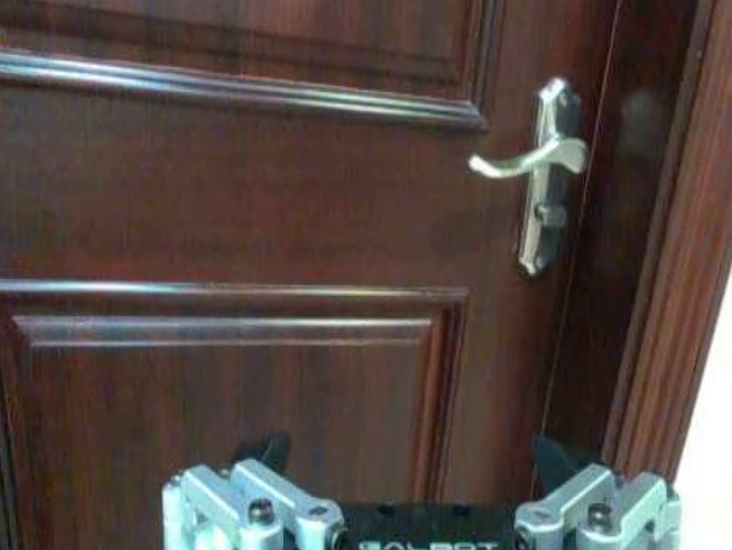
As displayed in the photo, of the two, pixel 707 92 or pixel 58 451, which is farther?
pixel 58 451

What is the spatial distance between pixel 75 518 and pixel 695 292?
59.1cm

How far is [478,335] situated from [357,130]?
0.21 metres

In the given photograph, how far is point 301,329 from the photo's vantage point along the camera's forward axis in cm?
48.5

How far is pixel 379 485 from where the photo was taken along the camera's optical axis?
0.55 metres

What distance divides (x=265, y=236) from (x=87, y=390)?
0.625 feet

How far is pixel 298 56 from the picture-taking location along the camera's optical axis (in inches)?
16.56

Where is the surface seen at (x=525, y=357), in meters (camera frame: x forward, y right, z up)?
(0.544, 0.174, -0.067)

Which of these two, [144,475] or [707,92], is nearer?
[707,92]

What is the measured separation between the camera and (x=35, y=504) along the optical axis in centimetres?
47.8

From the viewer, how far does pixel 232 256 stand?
45.4 cm

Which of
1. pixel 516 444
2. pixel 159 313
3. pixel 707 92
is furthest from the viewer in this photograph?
pixel 516 444

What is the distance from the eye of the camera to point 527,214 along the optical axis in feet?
1.62

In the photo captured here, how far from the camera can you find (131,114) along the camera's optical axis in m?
0.41

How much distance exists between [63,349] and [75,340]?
0.48 inches

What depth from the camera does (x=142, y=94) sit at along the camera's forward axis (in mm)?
406

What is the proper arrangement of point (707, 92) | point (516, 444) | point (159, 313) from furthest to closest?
point (516, 444), point (159, 313), point (707, 92)

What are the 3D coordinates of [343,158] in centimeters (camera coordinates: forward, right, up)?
(44.9, -2.0, 7.8)

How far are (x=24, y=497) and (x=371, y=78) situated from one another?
0.43 meters

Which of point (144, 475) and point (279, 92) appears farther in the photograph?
point (144, 475)

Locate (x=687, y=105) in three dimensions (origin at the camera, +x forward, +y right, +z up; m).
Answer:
(0.392, 0.258, 0.102)

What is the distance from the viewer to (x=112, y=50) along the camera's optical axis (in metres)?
0.40

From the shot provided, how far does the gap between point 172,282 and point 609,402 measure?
41.2 centimetres
